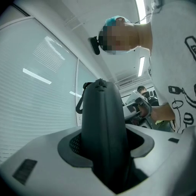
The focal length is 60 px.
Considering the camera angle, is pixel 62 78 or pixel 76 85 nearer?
pixel 62 78

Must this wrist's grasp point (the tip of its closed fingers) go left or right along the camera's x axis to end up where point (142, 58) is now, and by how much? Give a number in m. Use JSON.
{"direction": "right", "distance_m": 1.579}

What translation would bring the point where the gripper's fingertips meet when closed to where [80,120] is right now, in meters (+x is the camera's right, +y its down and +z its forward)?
(-0.228, 0.199, 0.530)

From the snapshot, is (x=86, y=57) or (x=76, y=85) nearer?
(x=76, y=85)

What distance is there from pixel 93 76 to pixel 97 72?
0.542 m

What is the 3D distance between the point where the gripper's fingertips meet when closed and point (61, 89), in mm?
612

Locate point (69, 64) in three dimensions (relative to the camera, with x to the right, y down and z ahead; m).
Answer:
(-0.436, -0.489, 0.746)

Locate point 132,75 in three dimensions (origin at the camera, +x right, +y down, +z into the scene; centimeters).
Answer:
(219.0, -144.9, 318.9)

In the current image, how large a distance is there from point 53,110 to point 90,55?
2.183m

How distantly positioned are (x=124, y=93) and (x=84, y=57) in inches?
131.87

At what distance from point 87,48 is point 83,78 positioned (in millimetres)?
1565

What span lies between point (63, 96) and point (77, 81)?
346 millimetres

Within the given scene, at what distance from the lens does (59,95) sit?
516mm

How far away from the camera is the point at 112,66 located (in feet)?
8.245

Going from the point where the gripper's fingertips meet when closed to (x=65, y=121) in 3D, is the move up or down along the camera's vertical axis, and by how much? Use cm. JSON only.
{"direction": "down", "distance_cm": 16.2}

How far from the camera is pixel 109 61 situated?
2206mm

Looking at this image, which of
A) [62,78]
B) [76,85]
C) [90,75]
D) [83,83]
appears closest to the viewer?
[62,78]

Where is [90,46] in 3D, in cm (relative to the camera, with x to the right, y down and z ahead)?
(-32.8, -175.2, 161.0)

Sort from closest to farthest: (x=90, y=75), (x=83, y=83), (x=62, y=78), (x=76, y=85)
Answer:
(x=62, y=78) → (x=76, y=85) → (x=83, y=83) → (x=90, y=75)

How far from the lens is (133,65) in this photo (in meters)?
2.490

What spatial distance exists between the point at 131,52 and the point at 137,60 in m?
0.687

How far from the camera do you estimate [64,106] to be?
1.725 ft

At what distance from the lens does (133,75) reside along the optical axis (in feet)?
10.490

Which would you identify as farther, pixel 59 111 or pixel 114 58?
pixel 114 58

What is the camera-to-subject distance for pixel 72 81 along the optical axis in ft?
2.413

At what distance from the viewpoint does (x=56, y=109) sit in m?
0.443

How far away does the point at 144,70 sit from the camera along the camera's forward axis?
101.85 inches
